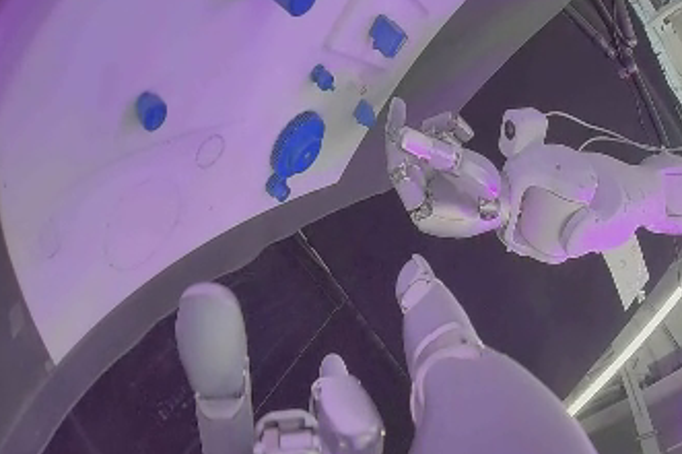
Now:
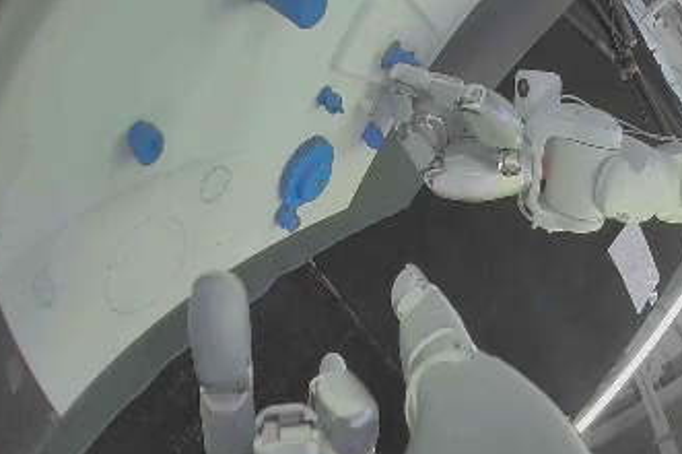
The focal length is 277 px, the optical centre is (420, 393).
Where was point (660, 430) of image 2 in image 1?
[643, 427]
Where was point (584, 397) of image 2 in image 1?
[567, 389]
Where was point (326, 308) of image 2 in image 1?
[315, 282]
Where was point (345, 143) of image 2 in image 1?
[336, 119]
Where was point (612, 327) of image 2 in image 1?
[600, 321]
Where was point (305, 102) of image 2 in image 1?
[298, 78]
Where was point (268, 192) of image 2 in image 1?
[260, 162]
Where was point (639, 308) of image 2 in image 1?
[627, 305]
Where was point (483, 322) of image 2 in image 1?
[470, 306]
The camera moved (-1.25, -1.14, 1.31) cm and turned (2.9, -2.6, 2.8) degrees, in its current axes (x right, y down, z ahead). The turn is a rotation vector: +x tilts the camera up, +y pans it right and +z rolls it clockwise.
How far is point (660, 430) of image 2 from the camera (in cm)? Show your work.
In image 1: (643, 427)
Lens distortion: too large to triangulate
Depth ≈ 185.3 cm
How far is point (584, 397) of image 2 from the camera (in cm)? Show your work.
In image 1: (567, 389)
Lens distortion: too large to triangulate
Depth ≈ 117.1 cm
